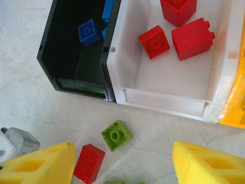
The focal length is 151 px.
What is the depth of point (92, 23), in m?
0.255
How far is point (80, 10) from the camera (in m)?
0.265
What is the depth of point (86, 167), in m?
0.219
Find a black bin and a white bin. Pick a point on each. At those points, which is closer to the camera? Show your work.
Black bin: at (76, 57), depth ≈ 27.8 cm
White bin: at (164, 101), depth ≈ 17.2 cm
Compare the depths: 17.2 < 27.8
Closer: white bin
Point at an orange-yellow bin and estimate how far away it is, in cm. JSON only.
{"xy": [235, 103], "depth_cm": 13.2}
